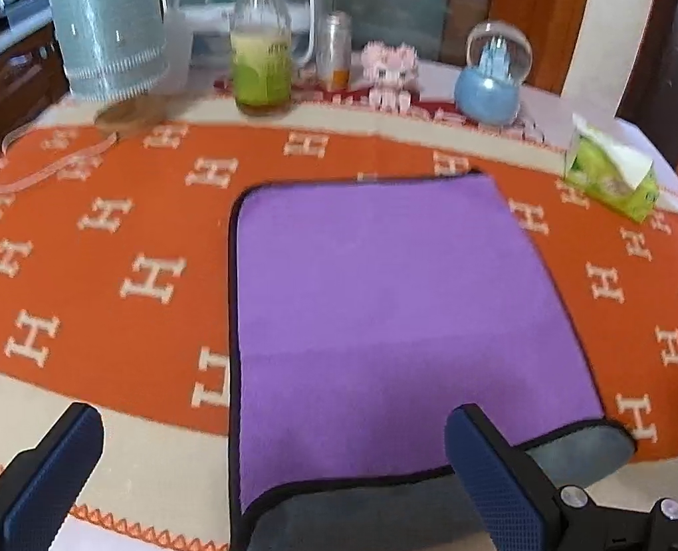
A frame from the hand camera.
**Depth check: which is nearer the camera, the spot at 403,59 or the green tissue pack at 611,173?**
green tissue pack at 611,173

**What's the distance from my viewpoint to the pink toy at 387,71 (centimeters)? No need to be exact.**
52

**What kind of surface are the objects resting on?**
They are on a table covered with an orange and cream cloth patterned with the letter H.

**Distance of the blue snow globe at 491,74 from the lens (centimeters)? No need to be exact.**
51

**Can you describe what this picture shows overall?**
A purple cloth with dark edging lies spread out, with one end turned over to show a grey underside, and two gripper fingers reach in from the bottom of the view. Behind it are various items, including a bottle of green liquid, a pink figurine and a snow globe. A green packet with a white tissue sticking out is off to the right.

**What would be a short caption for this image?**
Robot gripper facing a partly folded purple cloth

